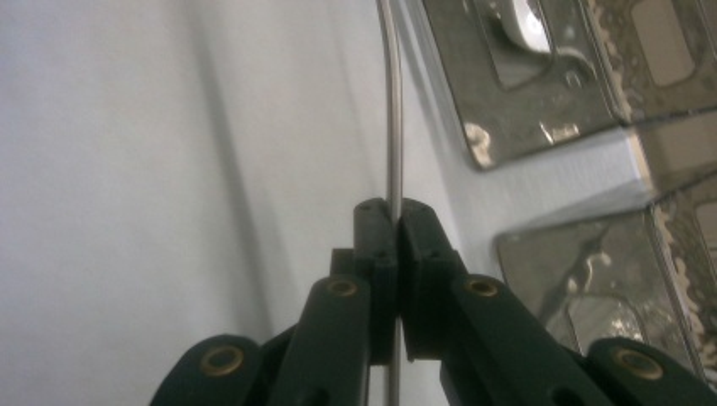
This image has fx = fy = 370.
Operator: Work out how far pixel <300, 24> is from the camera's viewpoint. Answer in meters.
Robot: Looks like 0.163 meters.
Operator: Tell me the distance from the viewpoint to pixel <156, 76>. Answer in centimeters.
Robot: About 12.5 centimeters.
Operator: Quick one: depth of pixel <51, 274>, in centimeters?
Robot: Its depth is about 9.9 centimeters.
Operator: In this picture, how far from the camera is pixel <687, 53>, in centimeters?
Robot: Roughly 31.5 centimeters from the viewpoint.
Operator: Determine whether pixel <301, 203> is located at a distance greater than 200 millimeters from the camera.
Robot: Nope
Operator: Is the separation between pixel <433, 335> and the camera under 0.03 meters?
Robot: Nope
